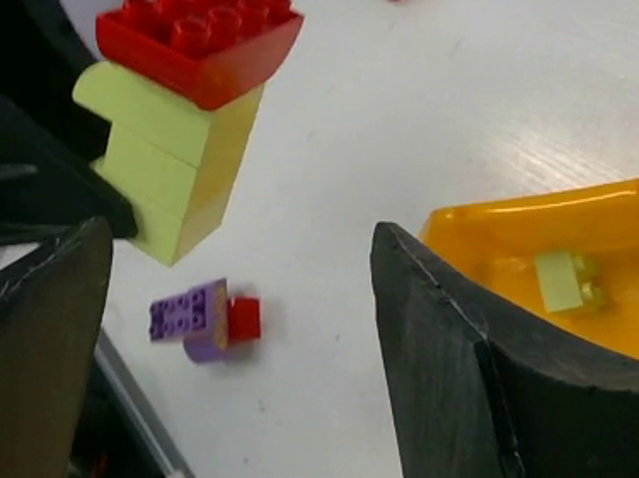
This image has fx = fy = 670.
Relative to the photo, should the red lego at (x=208, y=41) be pushed down or up so it arrives at the yellow-green lego at (x=564, y=274)? -> down
If the red lego at (x=208, y=41) stays put, which way does the yellow-green lego at (x=564, y=274) go to reach it, right or left? -> left
With the red lego at (x=208, y=41) as the destination, does the yellow-green lego at (x=564, y=274) travel closer to the camera or farther from the camera? -> closer
